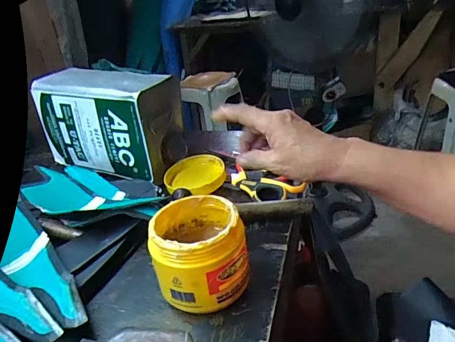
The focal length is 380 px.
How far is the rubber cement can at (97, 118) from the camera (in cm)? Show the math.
Opposite edges: (40, 121), (183, 122)
Actual size ≈ 24.0 cm
Apparent size = √((183 - 40)² + (122 - 121)²) = 143 px
Depth = focal length · actual size / apparent size = 380 · 24.0 / 143 = 63.8 cm
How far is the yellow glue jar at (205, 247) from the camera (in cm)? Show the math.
Opposite edges: (199, 195), (198, 314)
Actual size ≈ 12.1 cm
Apparent size = √((199 - 198)² + (314 - 195)²) = 119 px
Depth = focal length · actual size / apparent size = 380 · 12.1 / 119 = 38.6 cm
